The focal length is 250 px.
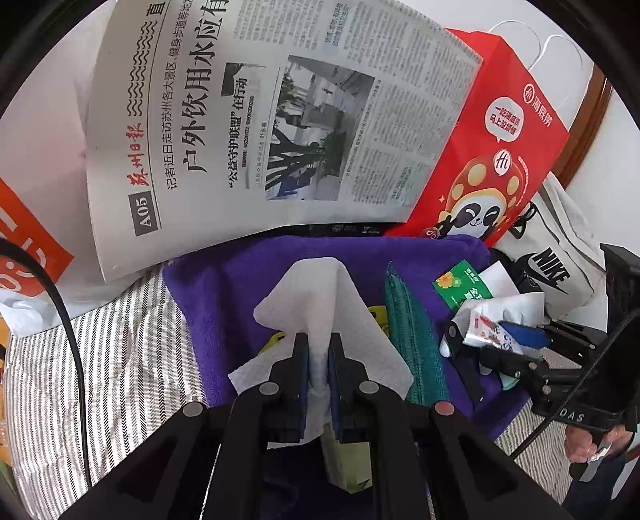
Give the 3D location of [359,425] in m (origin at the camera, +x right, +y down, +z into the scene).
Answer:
(0.013, 0.044, 0.064)

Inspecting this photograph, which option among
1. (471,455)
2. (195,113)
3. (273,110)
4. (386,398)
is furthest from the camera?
(273,110)

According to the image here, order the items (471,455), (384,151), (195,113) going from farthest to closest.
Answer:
(384,151)
(195,113)
(471,455)

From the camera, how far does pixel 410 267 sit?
0.251m

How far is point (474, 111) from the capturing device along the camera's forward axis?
0.496 ft

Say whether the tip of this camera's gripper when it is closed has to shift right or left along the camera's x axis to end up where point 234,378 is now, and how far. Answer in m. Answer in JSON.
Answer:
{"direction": "left", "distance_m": 0.044}

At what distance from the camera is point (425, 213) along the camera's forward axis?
0.243 metres

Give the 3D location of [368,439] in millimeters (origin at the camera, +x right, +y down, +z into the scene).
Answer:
(16, 50, 63)

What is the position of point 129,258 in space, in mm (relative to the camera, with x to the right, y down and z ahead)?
(-88, -9, 91)

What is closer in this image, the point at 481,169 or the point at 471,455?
the point at 471,455

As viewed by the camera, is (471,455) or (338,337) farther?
(338,337)

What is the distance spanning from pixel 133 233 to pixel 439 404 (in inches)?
5.55

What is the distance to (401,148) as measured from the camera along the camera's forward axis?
171 mm

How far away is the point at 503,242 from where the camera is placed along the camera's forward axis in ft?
1.059

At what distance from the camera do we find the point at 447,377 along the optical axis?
188 mm

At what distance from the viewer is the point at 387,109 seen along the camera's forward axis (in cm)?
14.3

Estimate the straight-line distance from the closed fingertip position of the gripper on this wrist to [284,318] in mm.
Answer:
21

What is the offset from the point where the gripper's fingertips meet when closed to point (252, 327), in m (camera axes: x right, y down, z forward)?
(-0.045, 0.001, 0.038)

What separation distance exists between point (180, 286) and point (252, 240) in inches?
2.48

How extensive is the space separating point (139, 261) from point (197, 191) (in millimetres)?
50

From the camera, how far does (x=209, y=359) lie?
0.124 m

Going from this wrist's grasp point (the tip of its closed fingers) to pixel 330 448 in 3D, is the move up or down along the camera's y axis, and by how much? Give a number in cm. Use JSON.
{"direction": "down", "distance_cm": 6.0}

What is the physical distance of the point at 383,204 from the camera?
0.212m

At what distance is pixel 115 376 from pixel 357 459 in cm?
16.9

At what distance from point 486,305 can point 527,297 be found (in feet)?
0.149

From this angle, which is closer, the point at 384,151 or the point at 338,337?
the point at 338,337

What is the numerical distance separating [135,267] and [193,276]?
57 millimetres
